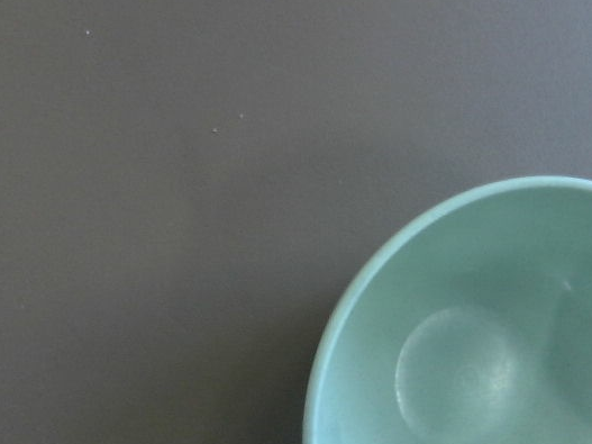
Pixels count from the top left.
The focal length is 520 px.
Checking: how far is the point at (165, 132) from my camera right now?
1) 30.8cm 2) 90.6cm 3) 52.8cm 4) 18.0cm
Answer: 4) 18.0cm
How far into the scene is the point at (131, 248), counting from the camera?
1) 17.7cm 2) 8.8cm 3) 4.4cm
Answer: 1) 17.7cm
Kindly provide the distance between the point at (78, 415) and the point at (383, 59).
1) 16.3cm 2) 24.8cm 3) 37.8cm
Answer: 1) 16.3cm
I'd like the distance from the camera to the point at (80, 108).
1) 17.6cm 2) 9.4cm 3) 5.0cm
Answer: 1) 17.6cm
